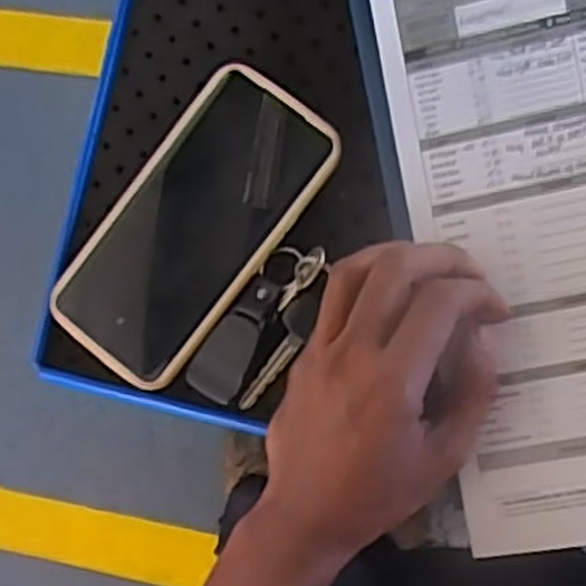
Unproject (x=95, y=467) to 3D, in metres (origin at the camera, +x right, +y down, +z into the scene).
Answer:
(-0.340, 0.299, 1.406)

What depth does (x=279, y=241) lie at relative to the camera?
44.2cm

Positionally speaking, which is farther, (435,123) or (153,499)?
(153,499)

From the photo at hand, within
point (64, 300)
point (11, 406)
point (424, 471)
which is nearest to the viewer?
point (424, 471)

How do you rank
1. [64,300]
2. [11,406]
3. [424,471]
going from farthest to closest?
[11,406] > [64,300] > [424,471]

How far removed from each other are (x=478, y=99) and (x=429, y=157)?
3.7 centimetres

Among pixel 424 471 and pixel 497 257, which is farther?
pixel 497 257

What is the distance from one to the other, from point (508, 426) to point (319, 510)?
103mm

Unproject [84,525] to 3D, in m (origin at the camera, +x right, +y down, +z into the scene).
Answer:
(-0.374, 0.415, 1.452)

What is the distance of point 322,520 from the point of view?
0.37m

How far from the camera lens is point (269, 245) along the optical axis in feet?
1.44

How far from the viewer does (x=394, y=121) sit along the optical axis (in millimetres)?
432

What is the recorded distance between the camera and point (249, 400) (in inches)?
17.04

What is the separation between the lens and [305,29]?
1.544 feet

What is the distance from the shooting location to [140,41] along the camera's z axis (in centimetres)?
48.5

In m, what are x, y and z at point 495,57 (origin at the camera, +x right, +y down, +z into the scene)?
(0.099, -0.114, 0.426)

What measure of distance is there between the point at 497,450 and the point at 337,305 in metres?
0.11

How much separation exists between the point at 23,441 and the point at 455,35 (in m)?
1.20

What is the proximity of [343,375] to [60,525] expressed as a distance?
1.24m

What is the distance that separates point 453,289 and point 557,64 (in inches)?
5.13

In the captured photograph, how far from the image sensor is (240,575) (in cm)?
37.7

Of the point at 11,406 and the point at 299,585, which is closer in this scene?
the point at 299,585

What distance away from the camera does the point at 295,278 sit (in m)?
0.43
